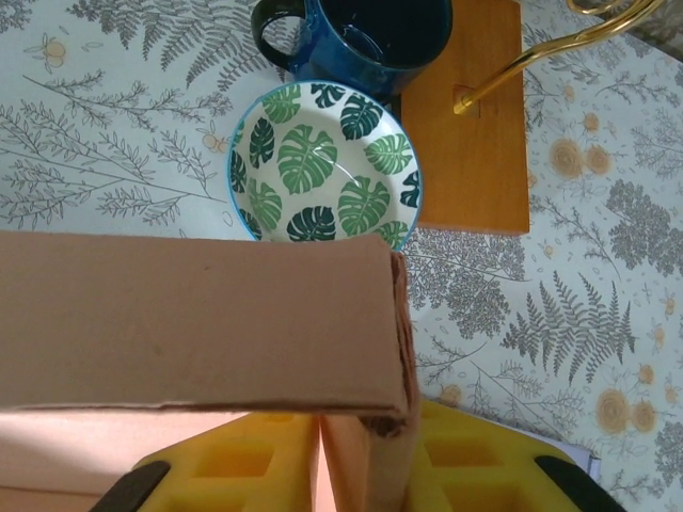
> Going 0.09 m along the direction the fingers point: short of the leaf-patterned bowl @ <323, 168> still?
Yes
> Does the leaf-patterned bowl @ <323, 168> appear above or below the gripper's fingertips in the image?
Above
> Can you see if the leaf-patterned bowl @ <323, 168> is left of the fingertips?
Yes
